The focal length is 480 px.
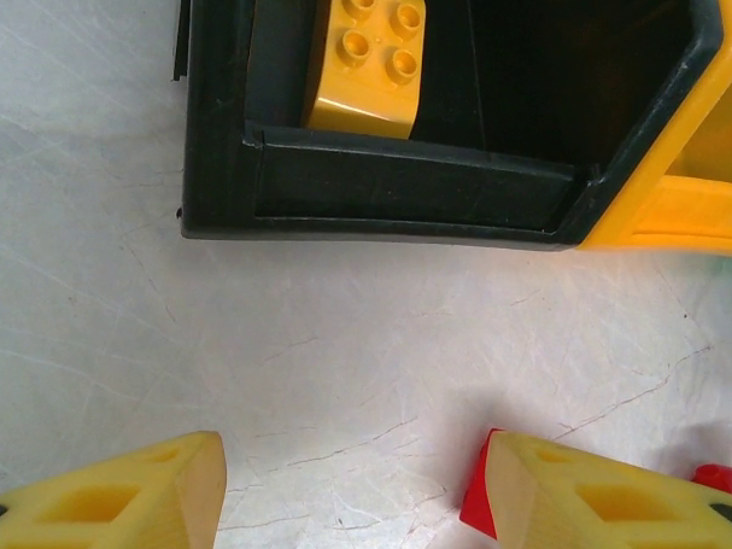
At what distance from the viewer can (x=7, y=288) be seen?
11.2cm

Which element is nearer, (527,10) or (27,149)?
(27,149)

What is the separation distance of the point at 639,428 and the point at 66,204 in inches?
8.76

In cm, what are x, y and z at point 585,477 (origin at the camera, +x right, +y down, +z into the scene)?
(3.3, 3.0, 7.1)

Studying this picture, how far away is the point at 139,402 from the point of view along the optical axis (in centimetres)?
12.1

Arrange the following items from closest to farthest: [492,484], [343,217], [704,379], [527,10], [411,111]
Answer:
[492,484]
[343,217]
[411,111]
[527,10]
[704,379]

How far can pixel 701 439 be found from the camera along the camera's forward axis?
8.40 inches

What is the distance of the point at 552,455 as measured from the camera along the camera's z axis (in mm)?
79

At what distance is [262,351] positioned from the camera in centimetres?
13.6

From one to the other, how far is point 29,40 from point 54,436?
0.337ft

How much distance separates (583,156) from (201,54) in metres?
0.112

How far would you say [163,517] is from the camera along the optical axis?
0.064 meters

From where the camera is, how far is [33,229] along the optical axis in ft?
0.381

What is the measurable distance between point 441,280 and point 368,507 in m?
0.077

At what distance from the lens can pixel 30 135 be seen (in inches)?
4.68

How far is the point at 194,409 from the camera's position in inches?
4.96

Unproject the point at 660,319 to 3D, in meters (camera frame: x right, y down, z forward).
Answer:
(0.132, 0.020, 0.214)

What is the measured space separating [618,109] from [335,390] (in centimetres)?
11.4

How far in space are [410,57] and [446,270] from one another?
0.231ft

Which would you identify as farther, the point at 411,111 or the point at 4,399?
the point at 411,111

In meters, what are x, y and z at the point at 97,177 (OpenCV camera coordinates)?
(-0.072, -0.026, 0.124)

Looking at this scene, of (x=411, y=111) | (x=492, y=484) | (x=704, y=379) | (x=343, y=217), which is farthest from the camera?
(x=704, y=379)

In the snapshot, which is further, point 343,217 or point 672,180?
point 672,180
